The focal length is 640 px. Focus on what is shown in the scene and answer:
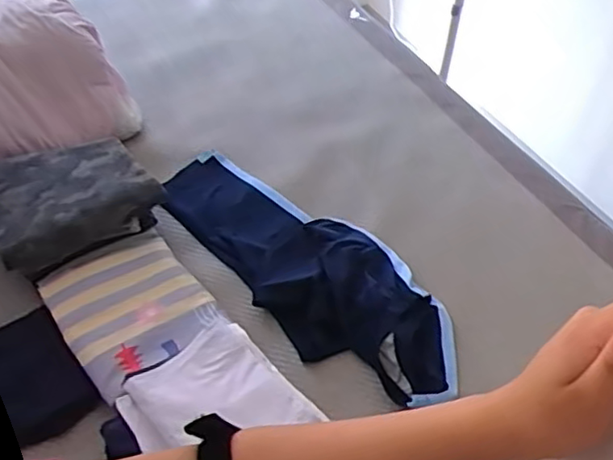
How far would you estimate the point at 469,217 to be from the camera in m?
1.586

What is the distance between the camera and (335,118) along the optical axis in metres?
1.646

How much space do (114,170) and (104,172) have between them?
21 millimetres

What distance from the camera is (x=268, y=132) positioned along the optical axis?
1608 mm

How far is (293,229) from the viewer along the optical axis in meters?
1.399

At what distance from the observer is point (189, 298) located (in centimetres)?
121.3

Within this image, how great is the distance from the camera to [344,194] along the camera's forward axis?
1585 mm

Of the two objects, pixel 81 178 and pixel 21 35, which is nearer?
pixel 81 178

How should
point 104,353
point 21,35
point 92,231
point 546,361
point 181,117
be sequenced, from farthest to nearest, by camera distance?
1. point 181,117
2. point 21,35
3. point 92,231
4. point 104,353
5. point 546,361

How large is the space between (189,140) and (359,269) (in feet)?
2.091

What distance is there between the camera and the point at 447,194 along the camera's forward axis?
1581 millimetres

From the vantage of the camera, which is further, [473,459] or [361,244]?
[361,244]

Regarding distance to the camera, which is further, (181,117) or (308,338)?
(181,117)

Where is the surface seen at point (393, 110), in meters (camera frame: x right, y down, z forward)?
(0.232, -0.320, 1.694)

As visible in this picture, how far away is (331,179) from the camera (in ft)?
5.187

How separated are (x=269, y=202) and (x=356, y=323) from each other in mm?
398

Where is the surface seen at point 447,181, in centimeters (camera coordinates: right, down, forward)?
(35.4, -12.1, 159.0)

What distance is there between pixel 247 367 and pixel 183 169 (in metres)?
0.638

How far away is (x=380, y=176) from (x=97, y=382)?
2.726 feet

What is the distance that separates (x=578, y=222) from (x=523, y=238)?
0.449 feet

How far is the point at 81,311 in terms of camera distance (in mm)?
1165

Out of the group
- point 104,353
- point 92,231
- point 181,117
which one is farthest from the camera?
point 181,117

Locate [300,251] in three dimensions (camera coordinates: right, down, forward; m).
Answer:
(-0.012, 0.044, 1.326)
